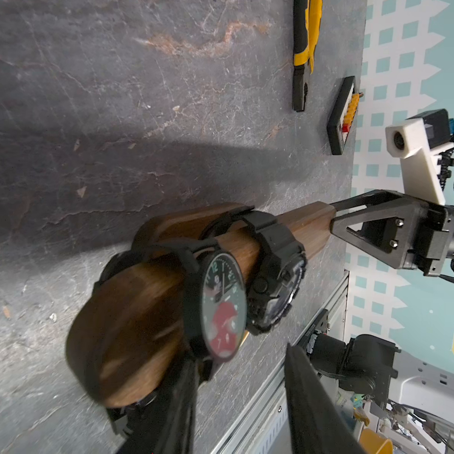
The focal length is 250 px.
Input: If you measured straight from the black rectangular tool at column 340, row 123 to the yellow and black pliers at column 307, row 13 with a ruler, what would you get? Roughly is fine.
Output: ~20 cm.
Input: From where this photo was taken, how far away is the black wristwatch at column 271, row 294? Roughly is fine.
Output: ~14 cm.
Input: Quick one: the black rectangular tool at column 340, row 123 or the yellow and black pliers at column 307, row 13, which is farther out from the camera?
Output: The black rectangular tool.
